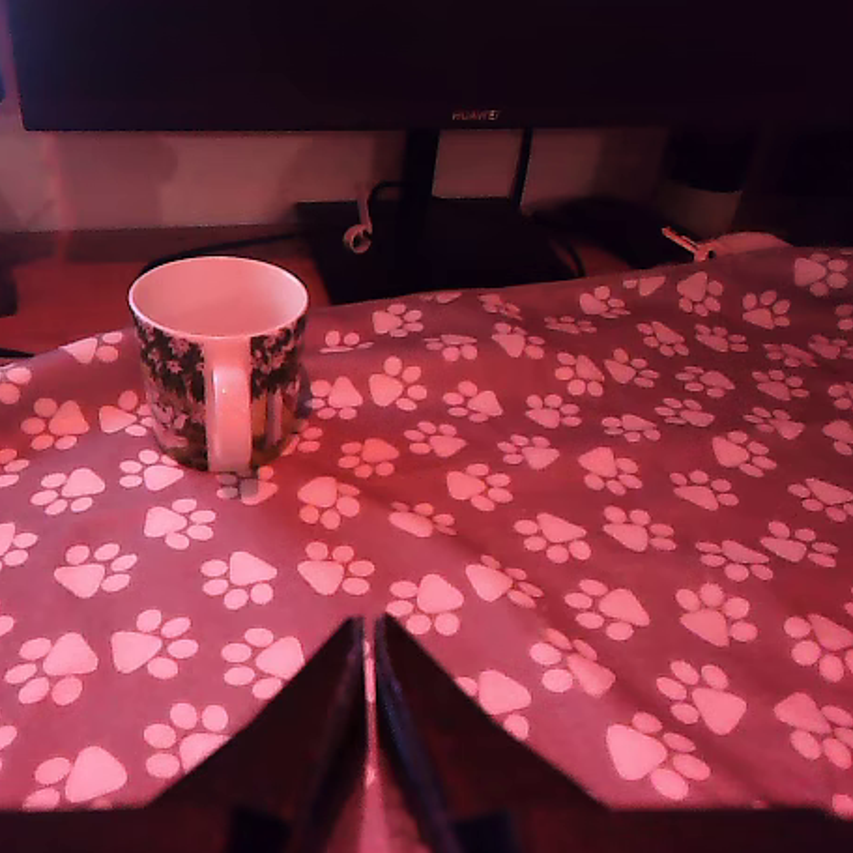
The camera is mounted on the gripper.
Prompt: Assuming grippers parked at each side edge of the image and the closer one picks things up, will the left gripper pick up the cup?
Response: yes

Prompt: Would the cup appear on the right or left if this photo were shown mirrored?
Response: right

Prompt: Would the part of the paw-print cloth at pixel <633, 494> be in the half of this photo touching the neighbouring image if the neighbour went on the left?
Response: no

